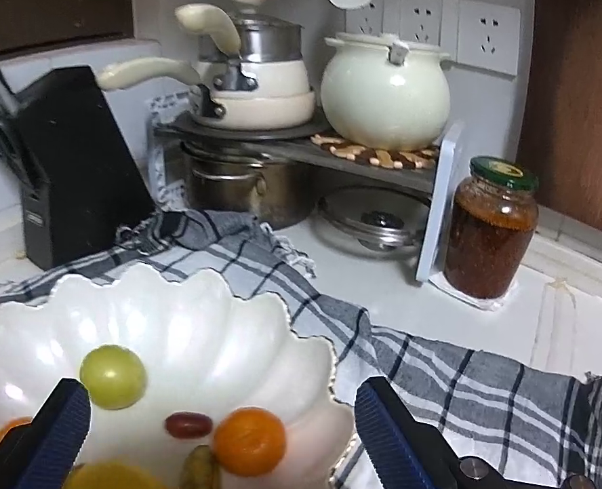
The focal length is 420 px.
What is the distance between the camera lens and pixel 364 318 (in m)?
0.377

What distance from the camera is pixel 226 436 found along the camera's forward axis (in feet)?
0.767

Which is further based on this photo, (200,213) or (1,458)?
(200,213)

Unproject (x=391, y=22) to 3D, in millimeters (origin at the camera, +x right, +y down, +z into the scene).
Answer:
(141, -313, 530)

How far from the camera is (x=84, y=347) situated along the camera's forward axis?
305 millimetres

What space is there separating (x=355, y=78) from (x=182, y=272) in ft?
0.968

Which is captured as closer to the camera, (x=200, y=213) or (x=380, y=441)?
(x=380, y=441)

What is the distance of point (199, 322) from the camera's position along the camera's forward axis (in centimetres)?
33.2

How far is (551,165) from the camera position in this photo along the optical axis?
464 millimetres

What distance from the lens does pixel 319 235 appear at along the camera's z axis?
571mm

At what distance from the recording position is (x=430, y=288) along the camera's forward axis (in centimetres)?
48.0

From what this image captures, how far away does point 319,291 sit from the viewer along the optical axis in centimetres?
43.5

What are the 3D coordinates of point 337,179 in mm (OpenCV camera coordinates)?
(56, -95, 613)

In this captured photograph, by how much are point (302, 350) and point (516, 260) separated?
293 mm

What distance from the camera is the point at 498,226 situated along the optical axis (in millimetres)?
413

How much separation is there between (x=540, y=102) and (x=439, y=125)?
148 mm

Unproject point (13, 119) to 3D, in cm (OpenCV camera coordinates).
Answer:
(-27.1, -12.8, 32.3)

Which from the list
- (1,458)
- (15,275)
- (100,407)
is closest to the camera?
(1,458)

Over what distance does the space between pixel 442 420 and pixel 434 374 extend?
48 millimetres

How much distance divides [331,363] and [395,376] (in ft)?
0.356

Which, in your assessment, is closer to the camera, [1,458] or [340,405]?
[1,458]

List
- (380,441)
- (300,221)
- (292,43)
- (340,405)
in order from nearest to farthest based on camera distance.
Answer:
(380,441) < (340,405) < (292,43) < (300,221)

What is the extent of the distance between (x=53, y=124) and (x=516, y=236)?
500 millimetres
